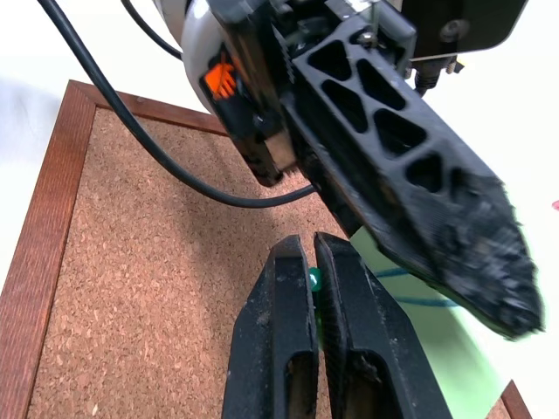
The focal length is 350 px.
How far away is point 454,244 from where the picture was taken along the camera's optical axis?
0.067 meters

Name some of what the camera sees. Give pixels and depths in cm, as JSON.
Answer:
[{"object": "green pushpin", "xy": [314, 280], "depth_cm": 7.9}]

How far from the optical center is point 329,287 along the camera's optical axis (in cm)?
7.4

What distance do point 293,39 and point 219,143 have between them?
14.9 cm

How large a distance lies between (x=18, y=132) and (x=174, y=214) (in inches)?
3.47

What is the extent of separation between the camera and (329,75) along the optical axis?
0.082 meters

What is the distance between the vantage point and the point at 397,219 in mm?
73

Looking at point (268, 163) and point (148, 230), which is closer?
point (268, 163)

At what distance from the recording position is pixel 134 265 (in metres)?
0.159

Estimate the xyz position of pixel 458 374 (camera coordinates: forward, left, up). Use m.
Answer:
(0.081, -0.044, -0.039)

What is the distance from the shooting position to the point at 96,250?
0.154 m

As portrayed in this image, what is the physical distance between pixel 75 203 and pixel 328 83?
136mm

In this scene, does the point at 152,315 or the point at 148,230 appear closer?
the point at 152,315

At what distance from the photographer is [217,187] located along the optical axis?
0.210m

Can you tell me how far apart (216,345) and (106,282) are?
5.6cm

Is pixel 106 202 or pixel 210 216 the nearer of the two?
pixel 106 202

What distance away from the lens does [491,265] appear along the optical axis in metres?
0.065

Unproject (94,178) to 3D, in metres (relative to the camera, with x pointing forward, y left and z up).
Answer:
(0.174, 0.092, 0.016)
